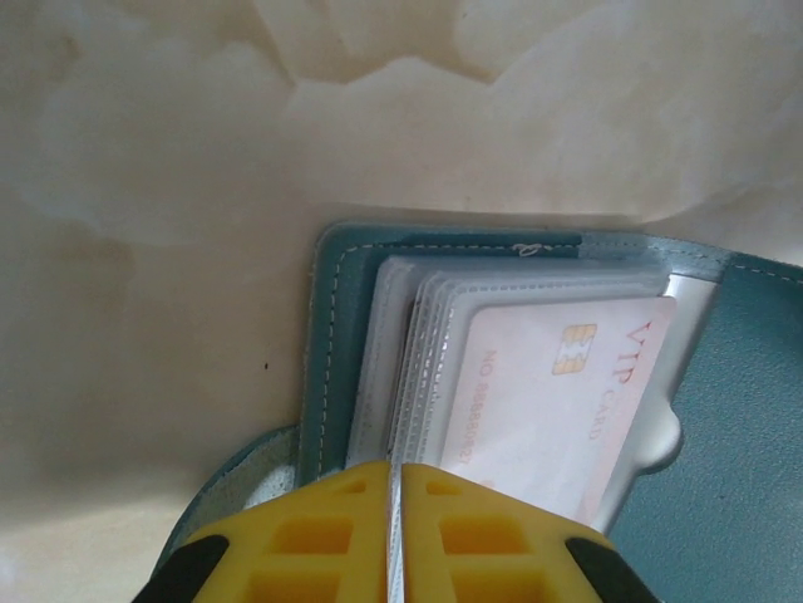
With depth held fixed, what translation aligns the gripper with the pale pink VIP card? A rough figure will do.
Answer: Move the gripper 32 mm right and 14 mm up.
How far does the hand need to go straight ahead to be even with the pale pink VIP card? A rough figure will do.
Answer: 16 mm.
